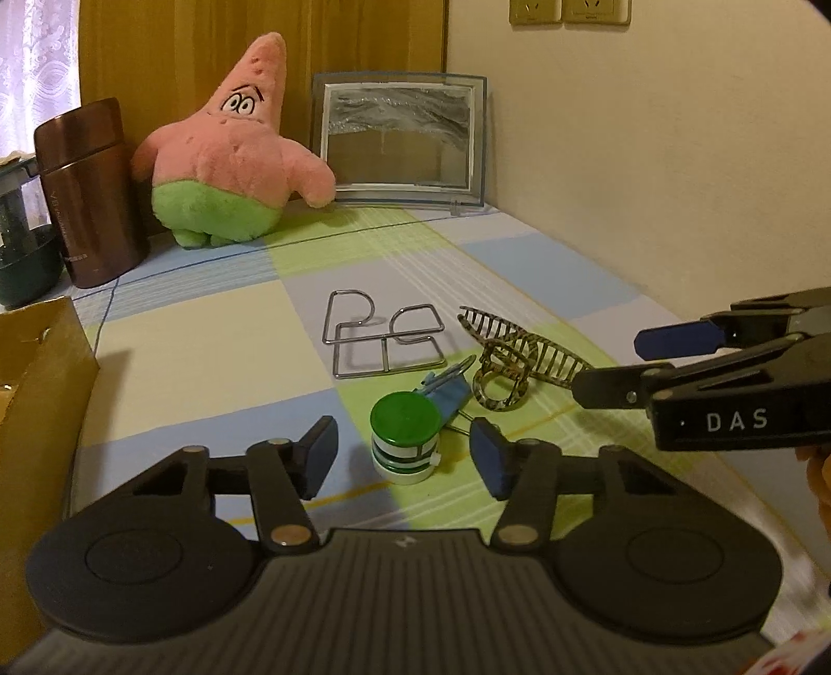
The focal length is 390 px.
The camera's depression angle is 38 deg.
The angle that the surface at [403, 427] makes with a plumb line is 85 deg.
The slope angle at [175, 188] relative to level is 78 deg.
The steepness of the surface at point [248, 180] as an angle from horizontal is 83 deg.
